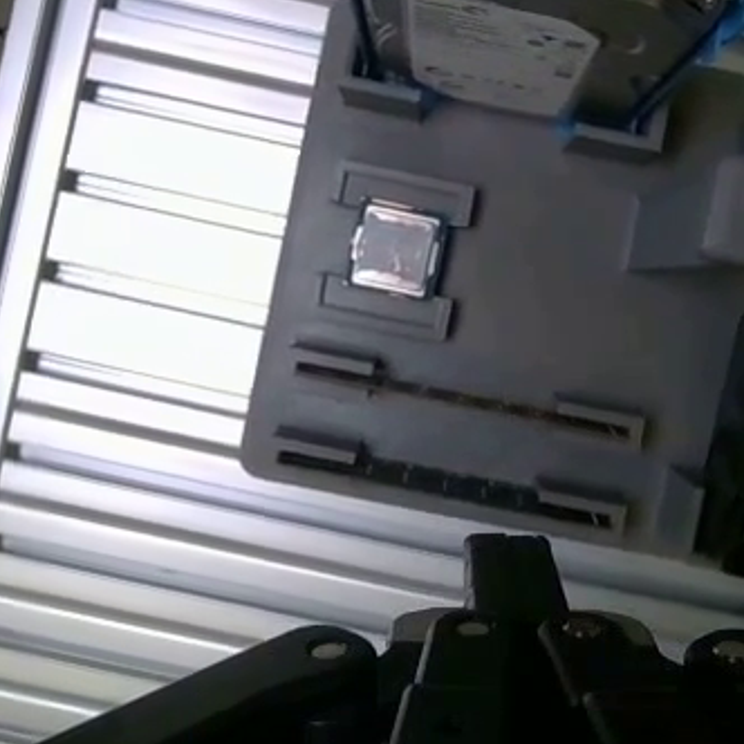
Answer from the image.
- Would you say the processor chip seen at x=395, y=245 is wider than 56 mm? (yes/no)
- no
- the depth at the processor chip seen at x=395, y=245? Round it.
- About 36 cm.
